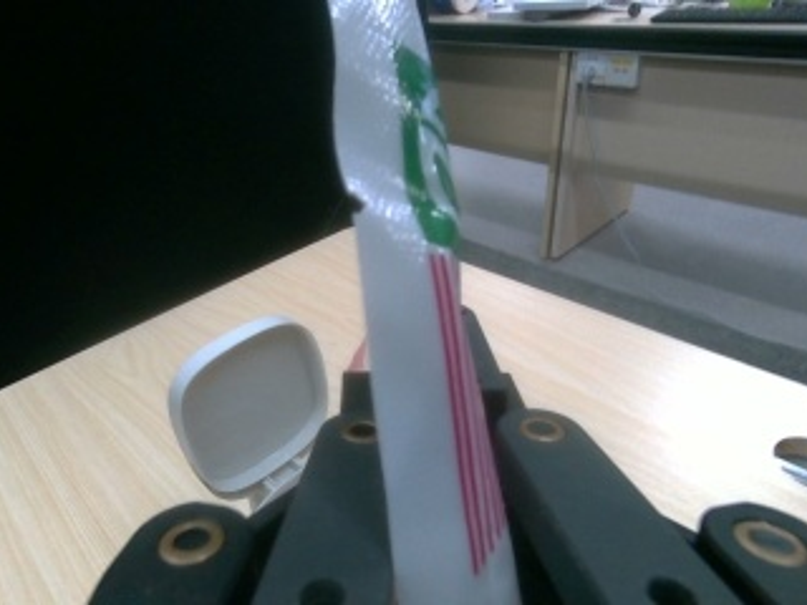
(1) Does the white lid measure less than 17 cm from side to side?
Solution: Yes.
